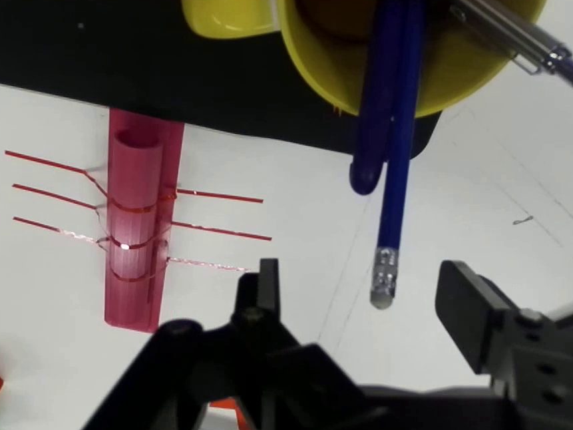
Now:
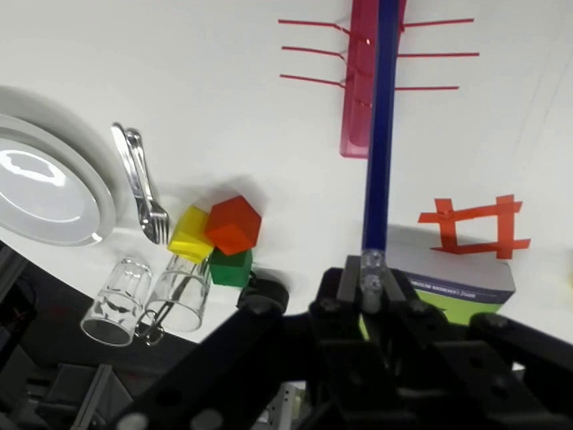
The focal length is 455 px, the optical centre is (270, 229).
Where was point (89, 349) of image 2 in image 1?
out of view
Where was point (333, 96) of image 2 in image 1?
[91, 254]
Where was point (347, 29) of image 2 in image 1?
[101, 181]
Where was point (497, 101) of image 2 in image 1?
[294, 292]
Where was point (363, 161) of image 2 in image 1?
[137, 333]
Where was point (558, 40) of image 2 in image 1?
[357, 240]
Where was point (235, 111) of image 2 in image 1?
out of view
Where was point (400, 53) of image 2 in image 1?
[174, 221]
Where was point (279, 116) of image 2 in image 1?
[18, 265]
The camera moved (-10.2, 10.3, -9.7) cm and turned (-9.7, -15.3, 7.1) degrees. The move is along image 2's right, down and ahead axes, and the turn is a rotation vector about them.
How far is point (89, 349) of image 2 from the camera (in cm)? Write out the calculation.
Match in image 1: out of view, so can't triangulate
Depth by eye ≈ 286.4 cm
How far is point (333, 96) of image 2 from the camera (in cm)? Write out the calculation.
Match in image 1: (91, 254)
Lens distortion: small
Without the rotation = (91, 254) rotated by (9.7, 15.3, -7.1) degrees = (220, 191)
Shift in x = 220 − 333 = -113 px
Pixels from centre = 220 − 270 = -50 px
Depth = (focal length × move right − pixels from centre × move ahead) ÷ shift = (455 × (-10.2) − (-50) × (-9.7)) ÷ (-113) = (-4641 − 485) ÷ (-113) = -5126 ÷ (-113) = 45.4 cm
